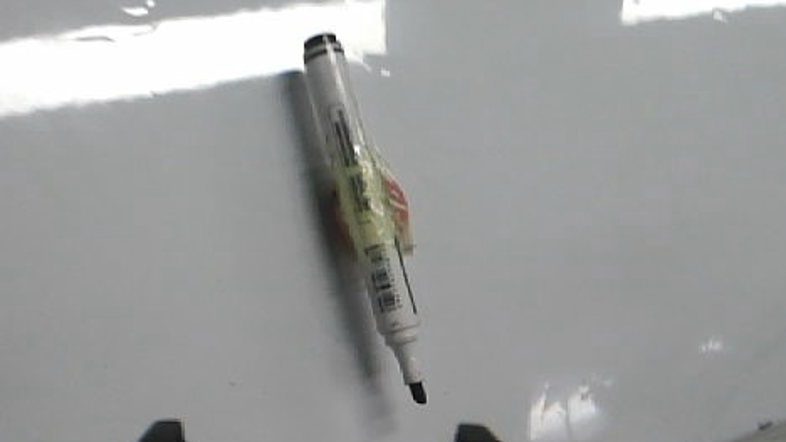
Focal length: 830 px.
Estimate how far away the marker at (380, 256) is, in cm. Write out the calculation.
Physical size ≈ 14.0 cm
Endpoints: (321, 36), (420, 402)
Apparent size = √((420 − 321)² + (402 − 36)²) = 379 px
Distance = focal length × physical size / apparent size = 830 × 14.0 / 379 = 30.7 cm
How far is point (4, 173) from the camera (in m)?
0.27
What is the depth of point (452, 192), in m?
0.33
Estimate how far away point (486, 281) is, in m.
0.33
